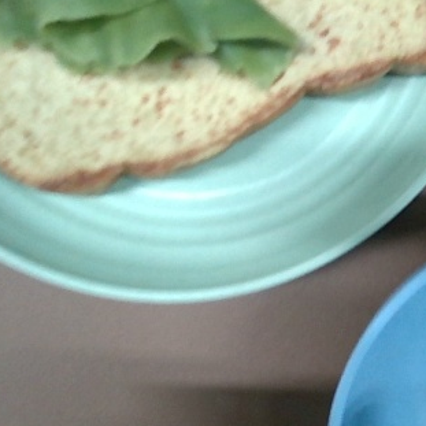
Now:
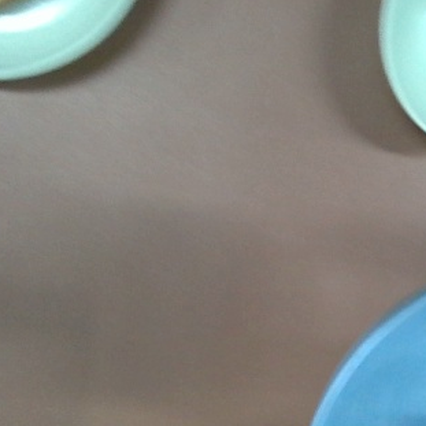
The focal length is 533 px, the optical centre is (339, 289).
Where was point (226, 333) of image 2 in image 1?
out of view
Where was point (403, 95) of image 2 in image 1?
out of view
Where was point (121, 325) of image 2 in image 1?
out of view
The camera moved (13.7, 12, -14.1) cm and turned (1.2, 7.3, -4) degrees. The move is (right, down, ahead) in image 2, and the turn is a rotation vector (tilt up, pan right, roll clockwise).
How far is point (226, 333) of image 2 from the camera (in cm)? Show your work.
Match in image 1: out of view, so can't triangulate
Depth by eye ≈ 37.0 cm
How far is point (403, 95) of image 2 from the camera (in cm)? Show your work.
Match in image 1: out of view, so can't triangulate
Depth by eye ≈ 30.2 cm
